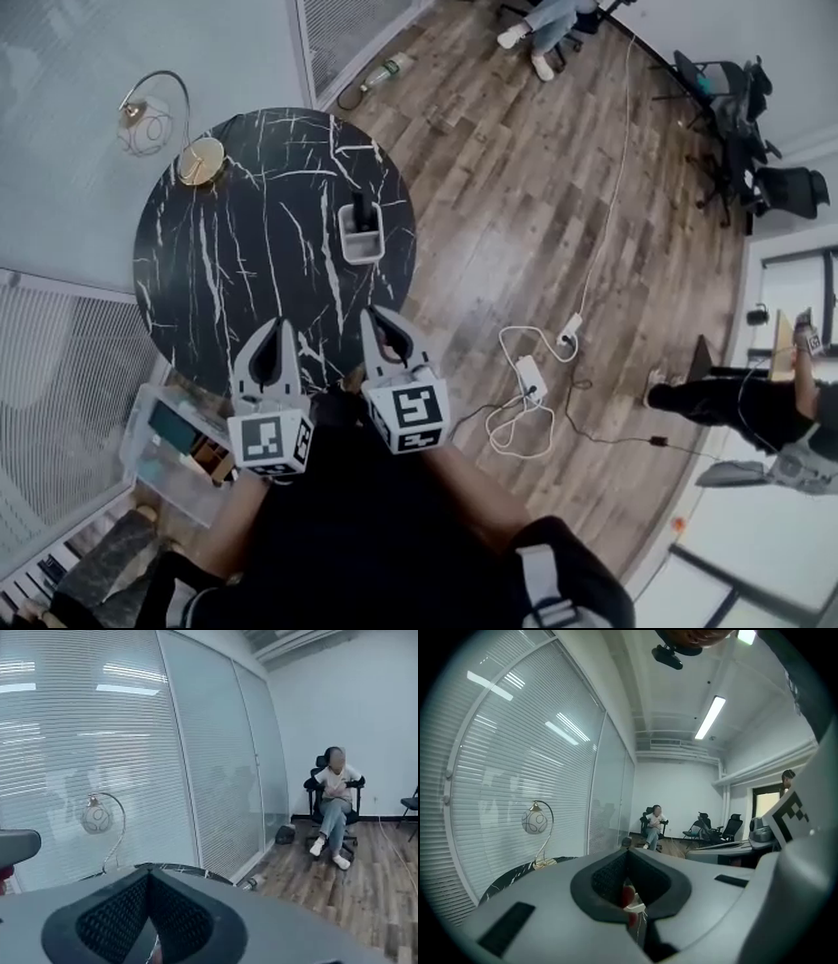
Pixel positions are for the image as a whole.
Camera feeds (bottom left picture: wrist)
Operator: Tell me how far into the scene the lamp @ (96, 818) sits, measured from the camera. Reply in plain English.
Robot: The estimated depth of the lamp @ (96, 818) from the camera is 51.9 cm.
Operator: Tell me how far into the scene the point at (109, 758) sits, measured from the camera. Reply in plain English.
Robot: The estimated depth of the point at (109, 758) from the camera is 73.2 cm.
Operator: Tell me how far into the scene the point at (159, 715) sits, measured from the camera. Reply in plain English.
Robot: The estimated depth of the point at (159, 715) from the camera is 97.2 cm.
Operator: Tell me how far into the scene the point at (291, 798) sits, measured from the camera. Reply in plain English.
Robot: The estimated depth of the point at (291, 798) from the camera is 287.9 cm.
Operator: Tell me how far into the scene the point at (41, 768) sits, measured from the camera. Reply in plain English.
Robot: The estimated depth of the point at (41, 768) from the camera is 48.1 cm.
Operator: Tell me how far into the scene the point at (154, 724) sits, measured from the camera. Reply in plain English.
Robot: The estimated depth of the point at (154, 724) from the camera is 94.0 cm.
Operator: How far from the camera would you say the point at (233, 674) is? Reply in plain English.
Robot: The depth of the point at (233, 674) is 173.6 cm.
